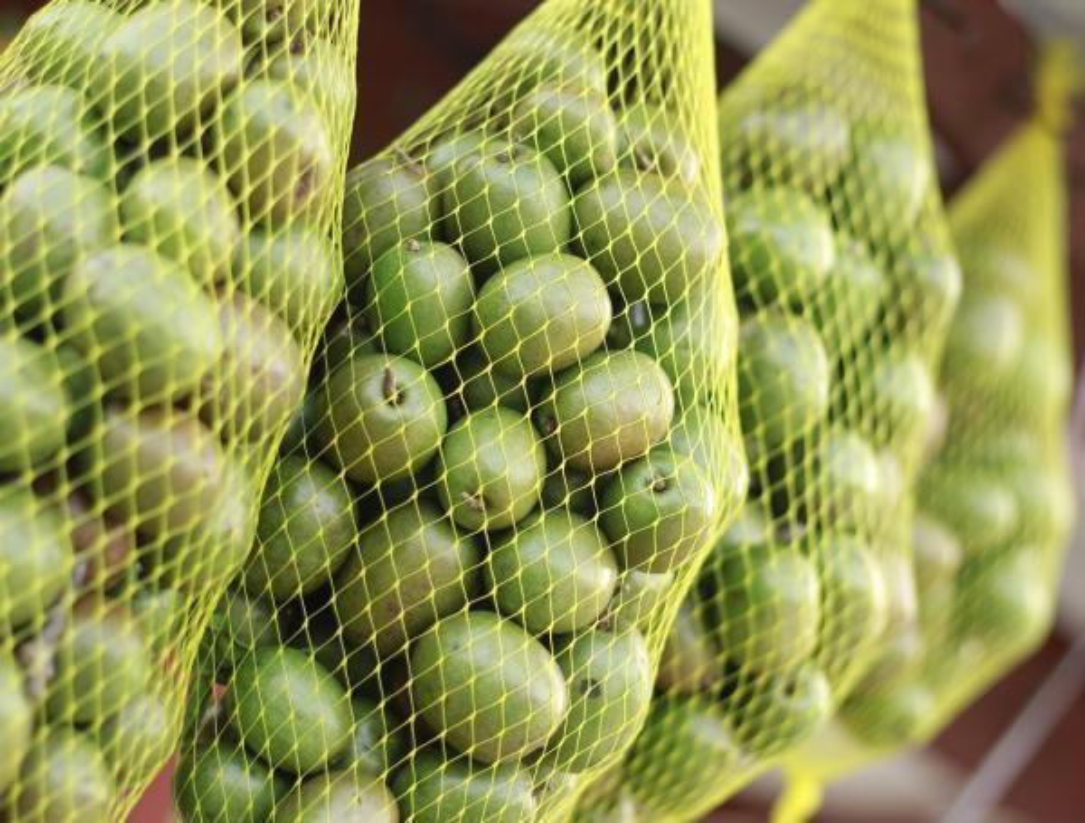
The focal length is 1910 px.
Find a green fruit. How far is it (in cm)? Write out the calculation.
Pixel: (405, 577)
Endpoints: (346, 635), (452, 529)
Apparent size = √((452 - 346)² + (635 - 529)²) = 150 px
Physical size ≈ 5.0 cm
Depth = focal length · physical size / apparent size = 1910 · 5.0 / 150 = 63.7 cm
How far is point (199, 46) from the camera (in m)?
0.609
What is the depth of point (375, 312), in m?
0.654
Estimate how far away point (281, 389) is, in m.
0.604
